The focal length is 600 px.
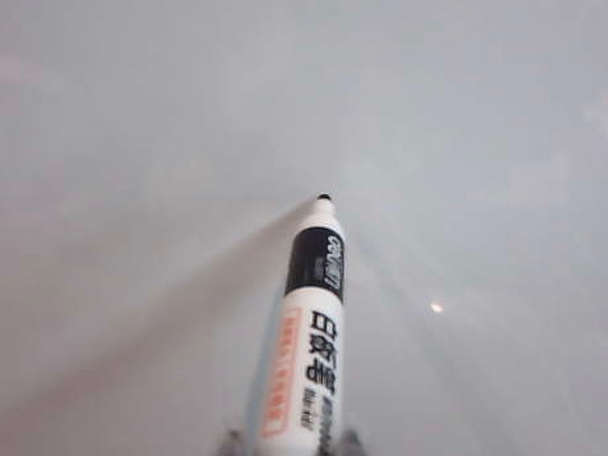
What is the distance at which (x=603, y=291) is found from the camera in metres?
0.200

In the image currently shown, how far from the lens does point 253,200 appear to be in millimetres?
212

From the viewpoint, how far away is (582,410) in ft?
0.668

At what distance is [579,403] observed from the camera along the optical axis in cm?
20.3

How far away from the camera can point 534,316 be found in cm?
20.3

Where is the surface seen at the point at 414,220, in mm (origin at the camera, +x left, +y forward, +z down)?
(-38, 205, -3)

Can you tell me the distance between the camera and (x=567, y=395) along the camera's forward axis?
20.4 cm

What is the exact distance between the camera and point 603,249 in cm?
19.9

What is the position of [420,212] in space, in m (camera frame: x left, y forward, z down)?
(-0.040, 0.204, -0.005)

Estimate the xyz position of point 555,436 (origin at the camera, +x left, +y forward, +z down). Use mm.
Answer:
(-87, 206, 72)

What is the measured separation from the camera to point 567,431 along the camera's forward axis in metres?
0.205

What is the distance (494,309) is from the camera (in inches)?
8.04
